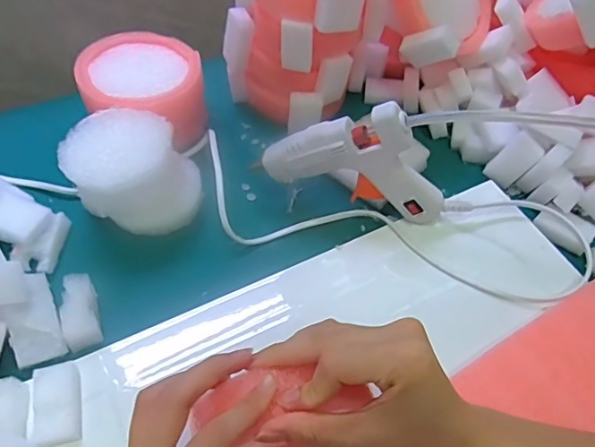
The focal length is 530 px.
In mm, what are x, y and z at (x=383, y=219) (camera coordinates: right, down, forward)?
(72, -3, 432)

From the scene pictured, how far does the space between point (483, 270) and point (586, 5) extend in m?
0.220

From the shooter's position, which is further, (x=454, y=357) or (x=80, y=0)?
(x=80, y=0)

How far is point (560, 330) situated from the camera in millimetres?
359

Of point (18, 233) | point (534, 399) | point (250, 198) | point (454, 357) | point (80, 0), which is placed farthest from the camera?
point (80, 0)

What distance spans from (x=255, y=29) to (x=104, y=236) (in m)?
0.217

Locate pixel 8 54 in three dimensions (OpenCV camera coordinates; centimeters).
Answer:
(-31.4, -18.4, 61.7)

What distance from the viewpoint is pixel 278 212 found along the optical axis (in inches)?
17.73

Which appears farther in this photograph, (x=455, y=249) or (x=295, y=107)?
(x=295, y=107)

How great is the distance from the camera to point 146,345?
0.368 meters

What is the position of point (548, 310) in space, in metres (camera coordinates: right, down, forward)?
(0.186, 0.065, 0.373)

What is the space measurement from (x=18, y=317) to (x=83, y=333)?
42mm

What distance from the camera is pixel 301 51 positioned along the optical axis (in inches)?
17.38

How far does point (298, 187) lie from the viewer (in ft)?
1.534

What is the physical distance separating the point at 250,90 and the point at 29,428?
333 millimetres

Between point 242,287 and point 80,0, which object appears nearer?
point 242,287

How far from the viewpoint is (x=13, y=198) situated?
0.420m

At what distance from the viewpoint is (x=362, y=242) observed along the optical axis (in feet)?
1.384

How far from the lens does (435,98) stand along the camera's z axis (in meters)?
0.498

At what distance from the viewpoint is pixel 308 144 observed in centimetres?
39.3

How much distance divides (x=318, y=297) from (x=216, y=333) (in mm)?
78

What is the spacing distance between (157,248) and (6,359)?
0.129 metres

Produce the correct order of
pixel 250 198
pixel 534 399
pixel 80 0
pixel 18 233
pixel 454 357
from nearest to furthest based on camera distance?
1. pixel 534 399
2. pixel 454 357
3. pixel 18 233
4. pixel 250 198
5. pixel 80 0
